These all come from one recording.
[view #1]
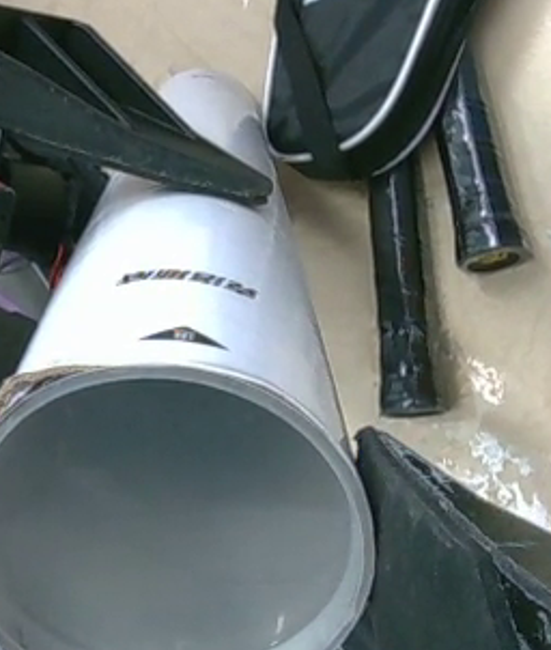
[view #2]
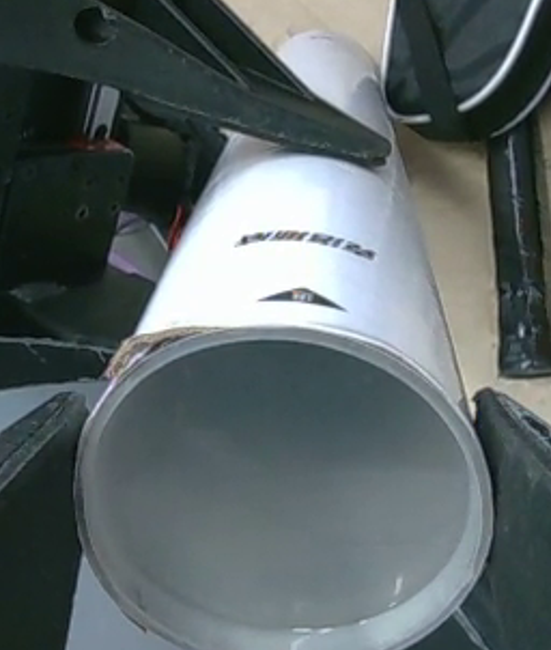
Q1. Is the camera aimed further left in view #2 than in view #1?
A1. yes

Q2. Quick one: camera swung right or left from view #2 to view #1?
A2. right

